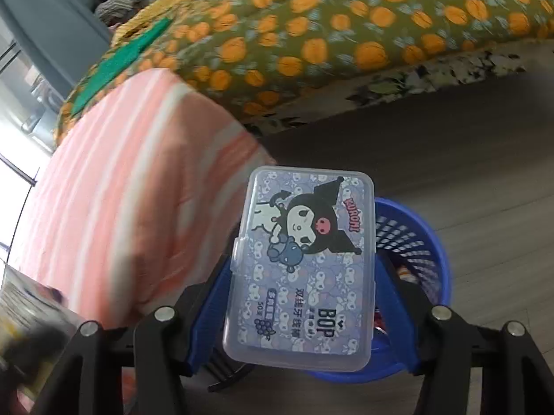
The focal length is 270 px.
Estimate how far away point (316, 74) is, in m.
0.410
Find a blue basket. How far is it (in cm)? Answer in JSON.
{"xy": [412, 244], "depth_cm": 39.3}
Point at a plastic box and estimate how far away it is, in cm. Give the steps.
Location: (301, 296)
Edges: (232, 262), (373, 274)
Apparent span = sqrt((373 - 232)^2 + (274 - 262)^2) = 142 px
Actual span: about 5.8 cm
Depth = focal length * actual span / apparent span = 270 * 5.8 / 142 = 11.0 cm
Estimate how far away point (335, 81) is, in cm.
42.2
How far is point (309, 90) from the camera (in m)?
0.443
